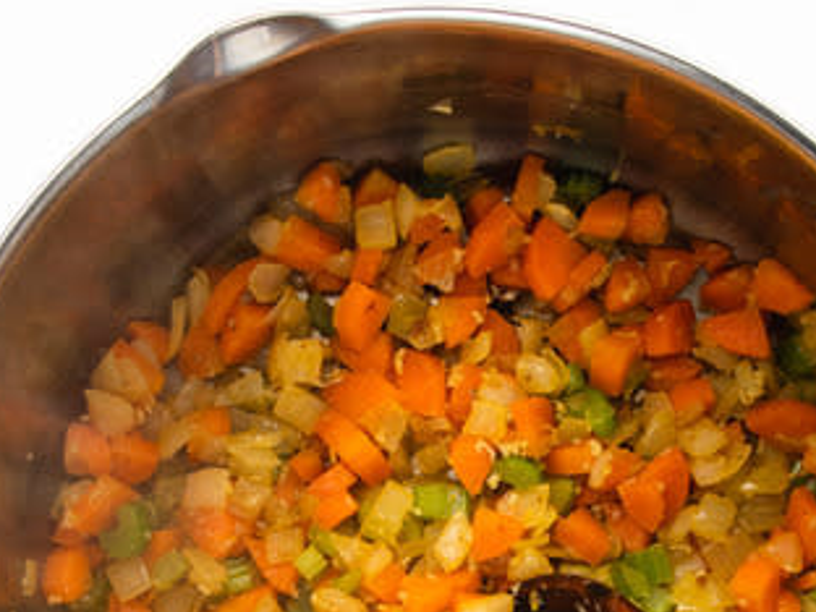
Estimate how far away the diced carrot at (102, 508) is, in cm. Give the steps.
Opposite edges: (115, 479), (58, 537)
Real span ≈ 2.2 cm
Span in the image = √((115 - 58)² + (537 - 479)²) = 81 px
Focal length ≈ 2600 px
Distance = focal length · real span / span in the image = 2600 · 2.2 / 81 = 70.6 cm
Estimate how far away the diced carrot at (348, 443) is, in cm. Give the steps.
Opposite edges: (320, 417), (386, 478)
Real span ≈ 2.4 cm
Span in the image = √((386 - 320)² + (478 - 417)²) = 90 px
Distance = focal length · real span / span in the image = 2600 · 2.4 / 90 = 69.3 cm
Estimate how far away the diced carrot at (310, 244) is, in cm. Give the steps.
Opposite edges: (267, 222), (342, 260)
Real span ≈ 2.3 cm
Span in the image = √((342 - 267)² + (260 - 222)²) = 84 px
Distance = focal length · real span / span in the image = 2600 · 2.3 / 84 = 71.2 cm
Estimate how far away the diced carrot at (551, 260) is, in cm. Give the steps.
Opposite edges: (549, 218), (549, 303)
Real span ≈ 2.3 cm
Span in the image = 303 - 218 = 85 px
Distance = focal length · real span / span in the image = 2600 · 2.3 / 85 = 70.4 cm
